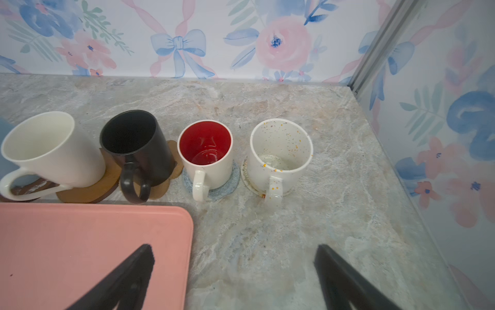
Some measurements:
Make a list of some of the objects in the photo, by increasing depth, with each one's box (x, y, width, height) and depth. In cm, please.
pink tray: [0, 203, 193, 107]; 25.4 cm
white mug: [0, 111, 105, 90]; 27.5 cm
brown wooden coaster: [56, 148, 65, 55]; 29.9 cm
brown wooden coaster: [0, 178, 58, 24]; 30.5 cm
blue round coaster: [182, 161, 58, 40]; 30.6 cm
beige round coaster: [134, 178, 36, 22]; 30.7 cm
black mug: [100, 110, 75, 94]; 31.2 cm
white mug: [247, 118, 66, 87]; 32.1 cm
white mug: [178, 120, 55, 82]; 33.3 cm

